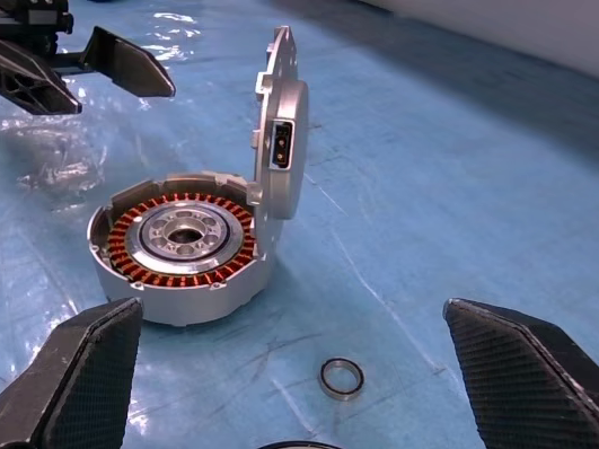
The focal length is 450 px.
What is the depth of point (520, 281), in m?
0.25
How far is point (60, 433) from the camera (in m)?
0.06
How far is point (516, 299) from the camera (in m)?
0.24
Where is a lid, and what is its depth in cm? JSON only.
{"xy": [280, 135], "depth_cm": 15.9}
